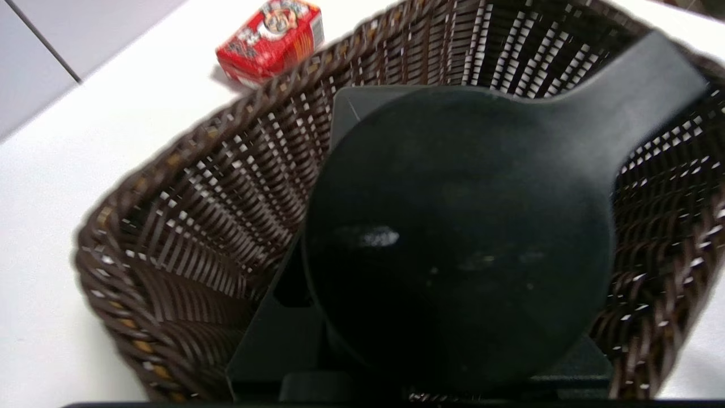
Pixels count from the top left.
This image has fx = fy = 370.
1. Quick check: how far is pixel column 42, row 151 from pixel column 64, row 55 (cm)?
9.6 cm
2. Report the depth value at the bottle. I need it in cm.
No bottle in view, so I can't say.
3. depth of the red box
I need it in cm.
30.6 cm
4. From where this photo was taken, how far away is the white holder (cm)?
I'd need a view that shows the white holder, and this one doesn't.
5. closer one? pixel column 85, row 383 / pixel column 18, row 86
pixel column 85, row 383
